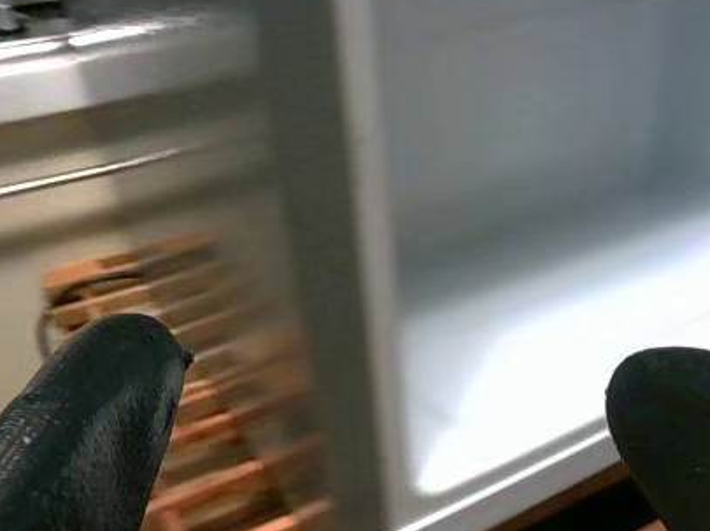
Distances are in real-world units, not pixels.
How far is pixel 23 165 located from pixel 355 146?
43.7cm

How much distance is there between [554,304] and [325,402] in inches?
8.29

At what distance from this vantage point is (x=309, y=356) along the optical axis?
25.2cm

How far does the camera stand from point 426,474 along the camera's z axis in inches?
12.22

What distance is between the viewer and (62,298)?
1.904 feet

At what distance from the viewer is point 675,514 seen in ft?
0.29

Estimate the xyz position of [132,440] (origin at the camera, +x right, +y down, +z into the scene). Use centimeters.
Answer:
(-2.5, 2.0, 8.0)

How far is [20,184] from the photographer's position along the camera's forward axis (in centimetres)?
56.7

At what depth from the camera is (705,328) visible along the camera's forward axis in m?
0.39

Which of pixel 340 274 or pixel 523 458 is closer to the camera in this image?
pixel 340 274

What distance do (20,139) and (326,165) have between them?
426 millimetres

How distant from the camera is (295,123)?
221 millimetres

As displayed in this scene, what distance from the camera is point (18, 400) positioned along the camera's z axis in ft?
0.24

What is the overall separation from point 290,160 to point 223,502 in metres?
0.21

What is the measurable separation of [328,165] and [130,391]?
15.3cm

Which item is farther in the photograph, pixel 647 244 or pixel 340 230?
pixel 647 244

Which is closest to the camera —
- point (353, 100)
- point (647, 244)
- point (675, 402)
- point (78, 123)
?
point (675, 402)

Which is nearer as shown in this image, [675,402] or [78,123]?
[675,402]

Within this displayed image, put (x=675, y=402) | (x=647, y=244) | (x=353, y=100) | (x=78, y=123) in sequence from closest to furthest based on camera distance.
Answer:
(x=675, y=402) < (x=353, y=100) < (x=647, y=244) < (x=78, y=123)

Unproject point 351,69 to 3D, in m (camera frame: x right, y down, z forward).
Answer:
(-0.001, -0.057, 0.214)

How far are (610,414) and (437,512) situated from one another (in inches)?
8.51

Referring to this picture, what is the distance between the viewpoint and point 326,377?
256mm

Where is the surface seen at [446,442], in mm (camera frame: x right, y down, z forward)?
(42, 82, 327)
